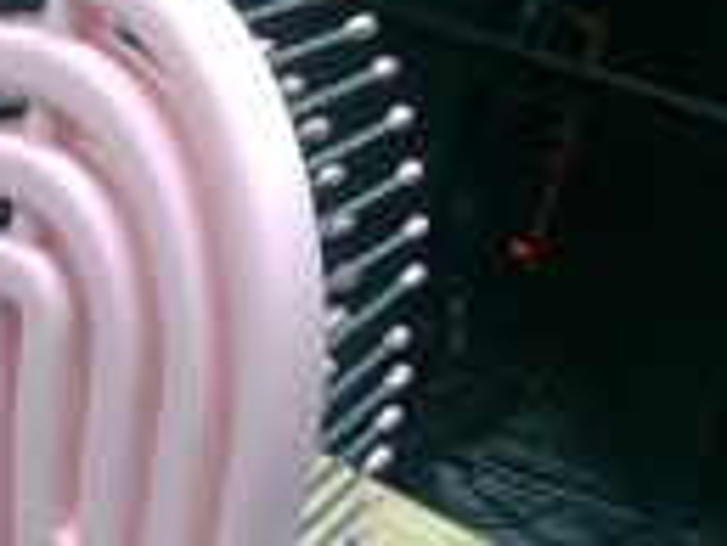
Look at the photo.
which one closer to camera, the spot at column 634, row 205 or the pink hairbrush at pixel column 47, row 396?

The pink hairbrush at pixel column 47, row 396

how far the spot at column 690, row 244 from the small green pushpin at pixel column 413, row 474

Not in frame

